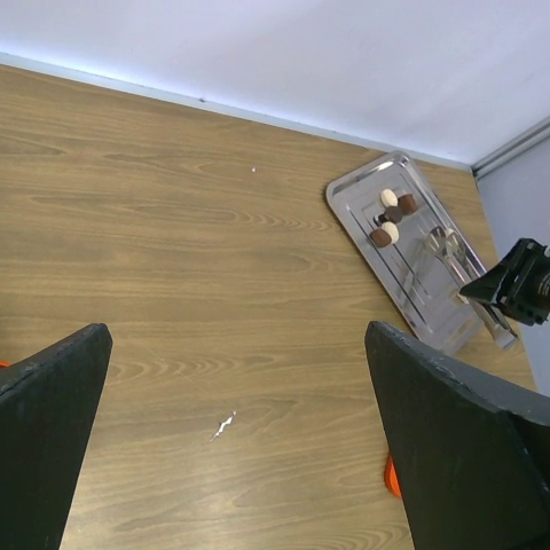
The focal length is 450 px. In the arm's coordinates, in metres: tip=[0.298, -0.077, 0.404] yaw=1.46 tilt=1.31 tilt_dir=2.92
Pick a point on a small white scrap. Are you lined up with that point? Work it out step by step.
Small white scrap: pixel (222, 424)
Where the gripper would land if lowered vertically: (94, 427)
Gap right in the image ≈ 0.151 m
Gap up in the image ≈ 0.010 m
Image right, in the arm's axes = (cos(yaw), sin(yaw)) = (cos(1.46), sin(1.46)) = (0.111, 0.994)
Image up, in the arm's axes = (-sin(yaw), cos(yaw)) = (-0.994, 0.111)
Move = gap right × image right + gap up × image up = 0.151 × (0.111, 0.994) + 0.010 × (-0.994, 0.111) = (0.007, 0.151) m
Target = tip + move = (0.298, -0.077) + (0.007, 0.151) = (0.305, 0.074) m
Length of the move = √(0.007² + 0.151²) = 0.151 m
Lined up (within 0.02 m)? 0.151 ≥ 0.02, so no
